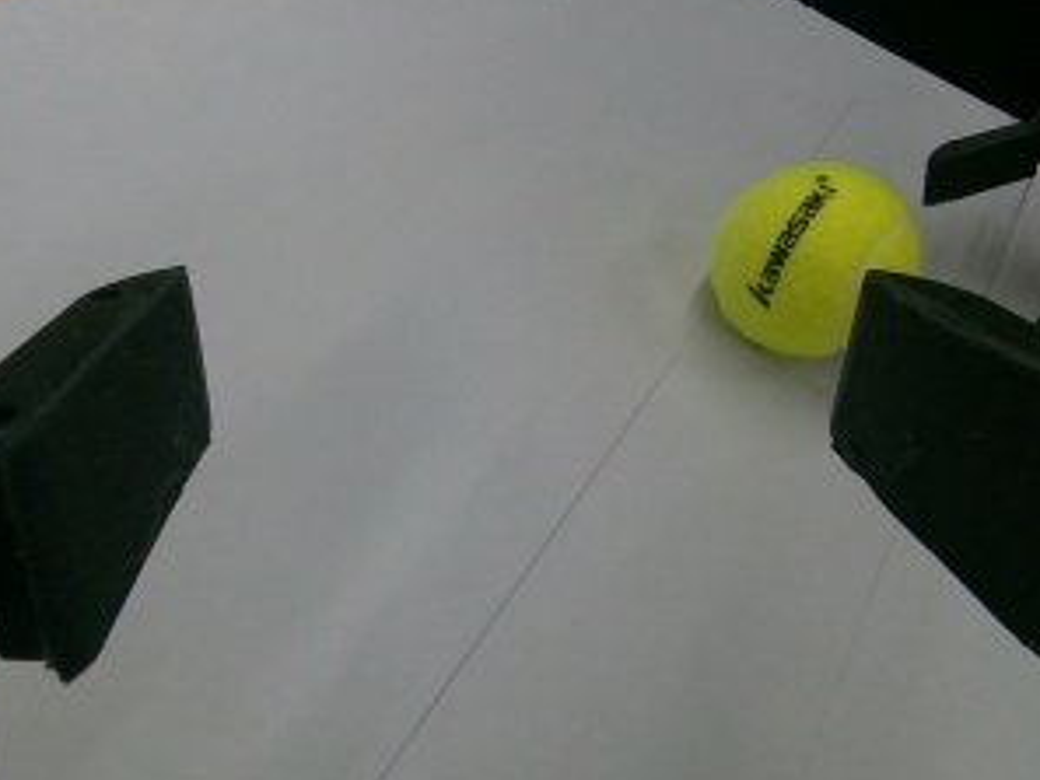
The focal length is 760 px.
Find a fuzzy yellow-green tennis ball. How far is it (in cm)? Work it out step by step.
Position in the image: (814, 225)
Edges: (737, 327), (885, 178)
Span in the image = √((885 − 737)² + (327 − 178)²) = 210 px
Real span ≈ 6.6 cm
Depth = focal length × real span ÷ span in the image = 760 × 6.6 ÷ 210 = 23.9 cm
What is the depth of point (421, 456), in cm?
23.3
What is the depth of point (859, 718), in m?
0.22
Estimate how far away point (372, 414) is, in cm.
23.8
